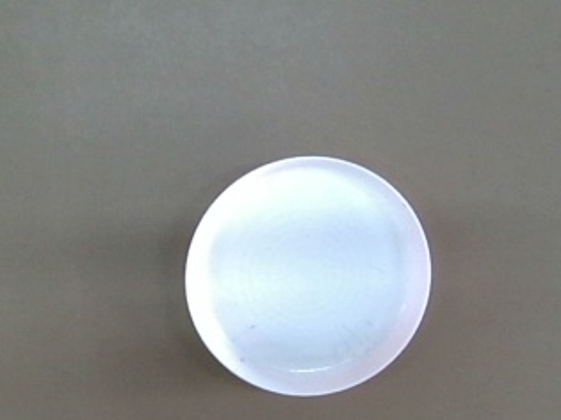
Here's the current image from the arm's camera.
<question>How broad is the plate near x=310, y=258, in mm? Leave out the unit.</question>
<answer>184</answer>
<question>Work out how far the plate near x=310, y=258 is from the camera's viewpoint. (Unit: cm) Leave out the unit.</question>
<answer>53.2</answer>
